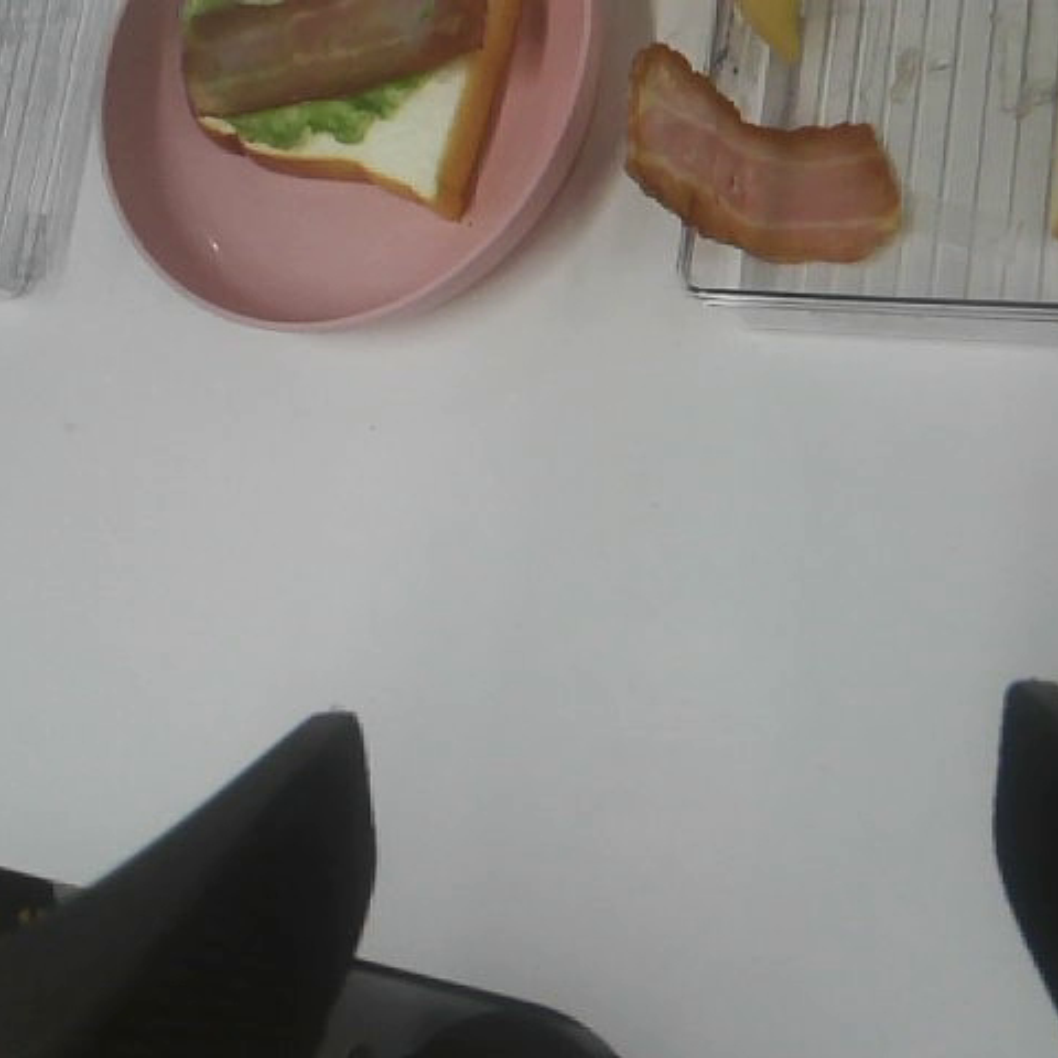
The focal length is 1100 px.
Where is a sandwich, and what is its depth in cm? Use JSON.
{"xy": [333, 89], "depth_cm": 40.4}
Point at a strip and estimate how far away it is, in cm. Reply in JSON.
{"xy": [792, 197], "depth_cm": 37.0}
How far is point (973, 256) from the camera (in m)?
0.36
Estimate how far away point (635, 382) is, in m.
0.38
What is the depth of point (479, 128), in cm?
40.5
